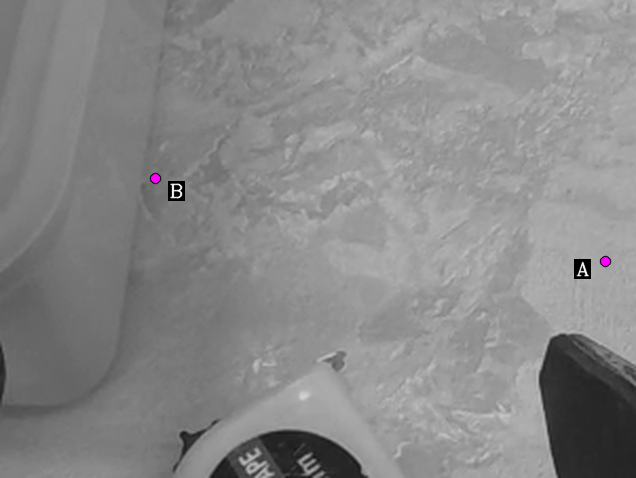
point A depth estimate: 9.7 inches
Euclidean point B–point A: 5.0 inches
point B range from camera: 10.3 inches
